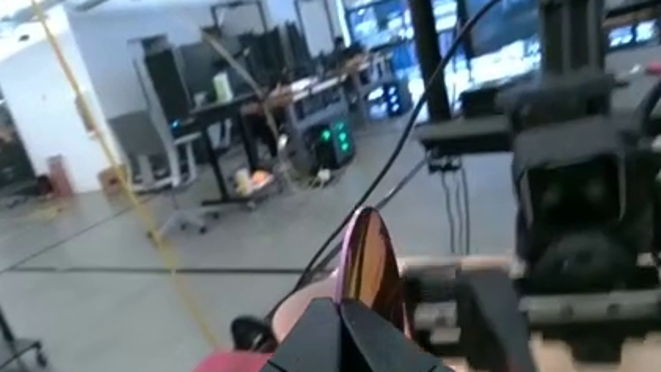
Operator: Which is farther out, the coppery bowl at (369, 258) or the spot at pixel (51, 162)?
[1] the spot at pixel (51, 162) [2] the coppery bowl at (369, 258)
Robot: [1] the spot at pixel (51, 162)
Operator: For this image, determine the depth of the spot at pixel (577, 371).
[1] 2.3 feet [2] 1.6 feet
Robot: [2] 1.6 feet
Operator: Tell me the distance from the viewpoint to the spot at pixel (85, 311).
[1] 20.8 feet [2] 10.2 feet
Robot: [2] 10.2 feet
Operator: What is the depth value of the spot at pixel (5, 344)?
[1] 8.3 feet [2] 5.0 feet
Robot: [1] 8.3 feet
